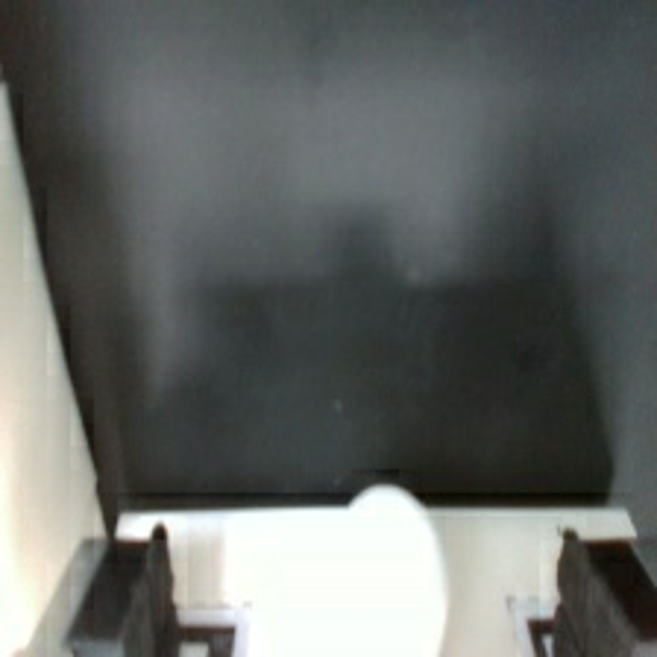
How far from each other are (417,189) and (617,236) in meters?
0.04

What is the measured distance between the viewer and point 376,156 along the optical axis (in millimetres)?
81

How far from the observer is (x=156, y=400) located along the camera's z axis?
9.6 centimetres

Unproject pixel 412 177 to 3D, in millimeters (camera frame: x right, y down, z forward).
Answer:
(14, -15, 82)

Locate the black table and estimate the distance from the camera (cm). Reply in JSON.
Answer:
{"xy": [353, 265], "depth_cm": 8.7}

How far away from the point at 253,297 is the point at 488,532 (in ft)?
0.18

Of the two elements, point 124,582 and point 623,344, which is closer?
point 124,582

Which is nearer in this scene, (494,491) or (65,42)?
(65,42)

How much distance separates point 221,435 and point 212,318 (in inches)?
0.67

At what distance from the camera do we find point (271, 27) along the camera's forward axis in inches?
2.90

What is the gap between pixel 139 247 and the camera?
3.36 inches

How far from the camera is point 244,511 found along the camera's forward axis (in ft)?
0.31

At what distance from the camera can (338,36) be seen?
2.92 inches

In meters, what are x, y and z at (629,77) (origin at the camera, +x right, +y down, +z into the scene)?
(0.049, -0.023, 0.077)

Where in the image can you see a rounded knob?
(391, 558)

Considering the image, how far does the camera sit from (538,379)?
96mm

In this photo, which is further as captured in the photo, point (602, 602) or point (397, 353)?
point (397, 353)

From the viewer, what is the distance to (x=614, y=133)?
0.08 m
